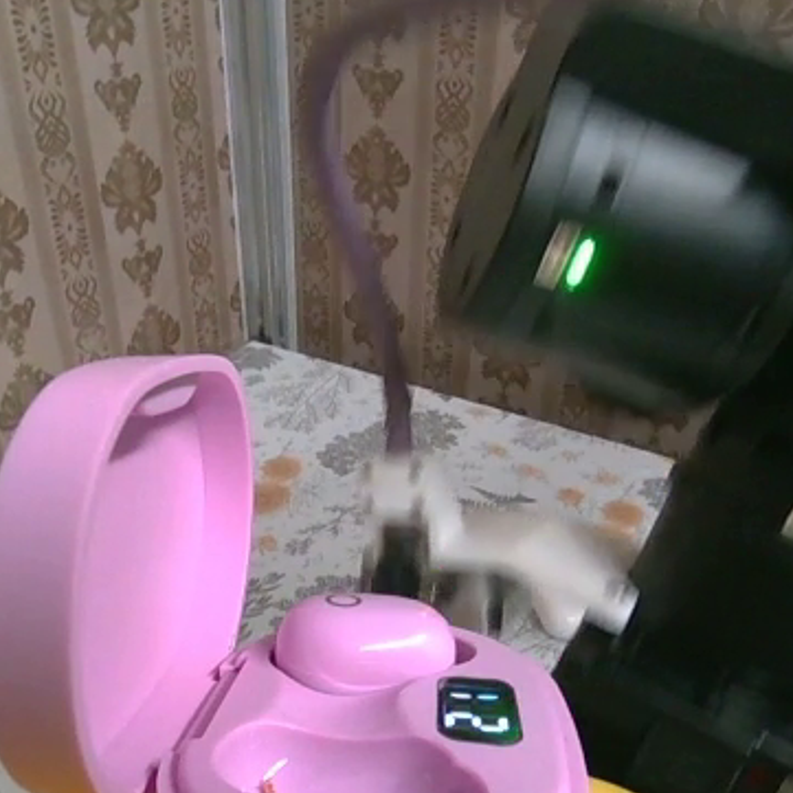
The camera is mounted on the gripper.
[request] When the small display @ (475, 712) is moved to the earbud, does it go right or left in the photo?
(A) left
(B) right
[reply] A
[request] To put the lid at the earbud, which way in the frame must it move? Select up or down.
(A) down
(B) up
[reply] A
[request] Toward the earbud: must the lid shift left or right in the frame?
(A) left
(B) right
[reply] B
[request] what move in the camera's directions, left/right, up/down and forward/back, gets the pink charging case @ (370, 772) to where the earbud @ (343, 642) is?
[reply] 0.003 meters left, 0.011 meters up and 0.012 meters forward
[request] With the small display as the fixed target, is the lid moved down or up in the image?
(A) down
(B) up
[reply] A
